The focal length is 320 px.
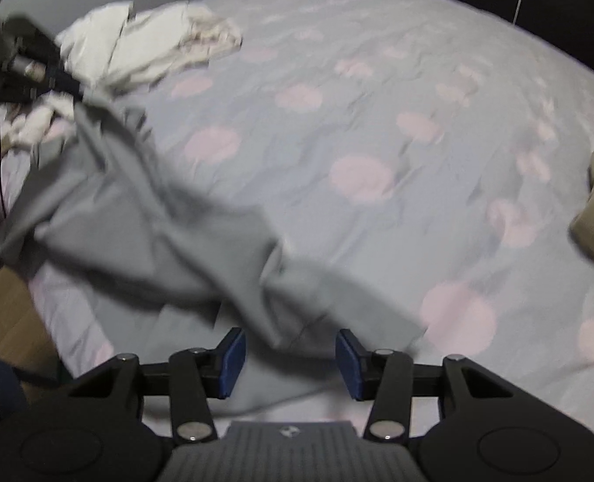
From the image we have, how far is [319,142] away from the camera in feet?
1.23

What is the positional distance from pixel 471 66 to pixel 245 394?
0.74 meters

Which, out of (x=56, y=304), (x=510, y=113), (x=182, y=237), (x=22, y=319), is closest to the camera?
(x=182, y=237)

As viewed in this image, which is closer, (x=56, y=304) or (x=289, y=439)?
(x=289, y=439)

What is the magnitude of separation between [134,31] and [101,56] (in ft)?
0.43

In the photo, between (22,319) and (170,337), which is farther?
(22,319)

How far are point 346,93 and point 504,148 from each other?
247mm

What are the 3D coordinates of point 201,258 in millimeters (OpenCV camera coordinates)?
(-58, 11, 197)

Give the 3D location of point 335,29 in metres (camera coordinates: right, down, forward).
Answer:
(0.091, -0.496, 0.651)

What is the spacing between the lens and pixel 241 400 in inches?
8.31

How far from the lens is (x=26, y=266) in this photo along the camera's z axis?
289 mm

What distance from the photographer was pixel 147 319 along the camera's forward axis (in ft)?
0.82

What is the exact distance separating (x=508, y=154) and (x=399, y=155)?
0.18 metres

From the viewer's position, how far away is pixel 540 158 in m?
0.39

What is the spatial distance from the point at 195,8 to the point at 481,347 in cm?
86.6

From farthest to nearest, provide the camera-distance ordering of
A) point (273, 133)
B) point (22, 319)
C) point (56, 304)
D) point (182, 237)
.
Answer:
point (22, 319) → point (273, 133) → point (56, 304) → point (182, 237)

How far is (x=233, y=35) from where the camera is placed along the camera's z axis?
57.2cm

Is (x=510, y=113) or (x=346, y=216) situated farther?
(x=510, y=113)

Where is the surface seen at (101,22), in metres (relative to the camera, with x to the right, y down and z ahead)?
(-0.418, -0.486, 0.501)

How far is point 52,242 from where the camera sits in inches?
9.46

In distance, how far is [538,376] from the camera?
0.21 meters

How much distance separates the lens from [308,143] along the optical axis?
0.38 meters

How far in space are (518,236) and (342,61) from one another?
0.42m
